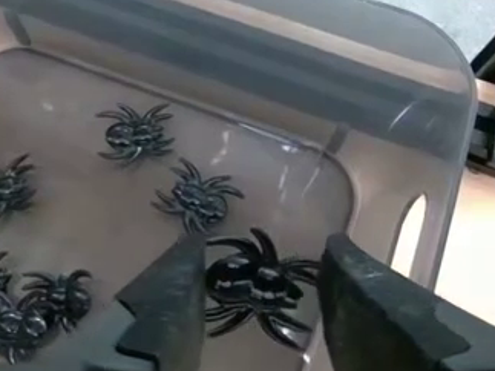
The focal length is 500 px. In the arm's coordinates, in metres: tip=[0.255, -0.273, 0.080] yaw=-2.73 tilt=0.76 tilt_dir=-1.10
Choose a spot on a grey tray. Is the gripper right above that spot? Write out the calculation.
Grey tray: at (196, 74)
Going straight down, the gripper lands at: (264, 313)
Error right in the image ≈ -0.027 m
Error up in the image ≈ 0.098 m
Image right, in the arm's axes = (cos(yaw), sin(yaw)) = (cos(-2.73), sin(-2.73)) = (-0.916, -0.400)
Image up, in the arm's axes = (-sin(yaw), cos(yaw)) = (0.400, -0.916)
Move = error right × image right + error up × image up = -0.027 × (-0.916, -0.400) + 0.098 × (0.400, -0.916) = (0.064, -0.079) m
Goal = tip + move = (0.255, -0.273) + (0.064, -0.079) = (0.319, -0.352) m
Distance to move = √(0.064² + (-0.079)²) = 0.102 m
Lined up (within 0.02 m)? 0.102 ≥ 0.02, so no
